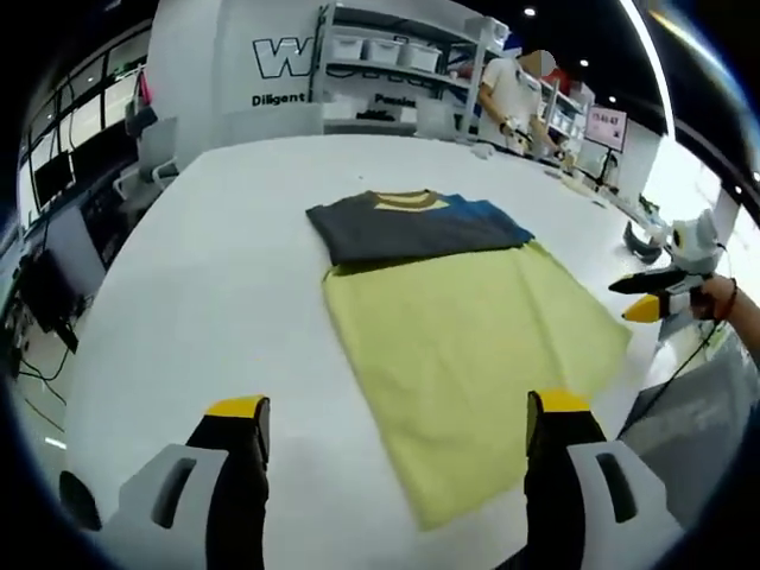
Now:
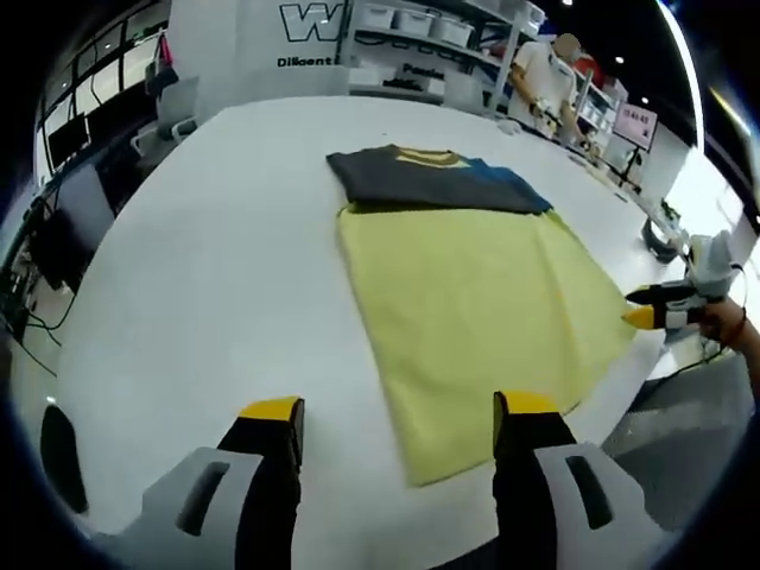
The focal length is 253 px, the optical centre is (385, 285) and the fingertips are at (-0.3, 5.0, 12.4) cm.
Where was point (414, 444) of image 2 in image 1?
[419, 496]
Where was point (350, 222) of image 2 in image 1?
[337, 286]
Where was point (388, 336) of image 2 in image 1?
[386, 401]
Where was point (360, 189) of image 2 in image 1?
[343, 250]
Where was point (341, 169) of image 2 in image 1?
[322, 226]
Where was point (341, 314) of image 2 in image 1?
[339, 384]
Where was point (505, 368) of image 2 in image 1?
[498, 413]
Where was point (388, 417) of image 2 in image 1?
[393, 472]
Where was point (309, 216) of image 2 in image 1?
[296, 282]
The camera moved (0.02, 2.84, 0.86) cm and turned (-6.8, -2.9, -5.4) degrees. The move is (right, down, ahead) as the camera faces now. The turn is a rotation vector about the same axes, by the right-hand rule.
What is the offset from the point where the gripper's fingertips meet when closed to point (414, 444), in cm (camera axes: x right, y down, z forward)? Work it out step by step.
Same point in image 1: (419, 496)
Lens distortion: too large to triangulate
Depth ~ 12.3 cm
Right of the camera ~ 1.7 cm
Down from the camera ~ 9.1 cm
From the fingertips = (right, down, depth) - fingertips = (1.7, 9.1, 12.3) - (-0.3, 5.0, 12.4) = (2.0, 4.1, -0.1) cm
Between the fingers? no
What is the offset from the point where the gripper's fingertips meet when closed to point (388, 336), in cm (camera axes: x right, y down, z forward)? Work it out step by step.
Same point in image 1: (386, 401)
Lens distortion: too large to triangulate
Depth ~ 16.7 cm
Right of the camera = (x - centre x) * depth / focal length = (388 - 385) * 16.7 / 253 = 0.2 cm
Down from the camera = (y - centre y) * depth / focal length = (336 - 285) * 16.7 / 253 = 3.4 cm
From the fingertips = (right, down, depth) - fingertips = (0.2, 3.4, 16.7) - (-0.3, 5.0, 12.4) = (0.5, -1.6, 4.3) cm
Between the fingers? no
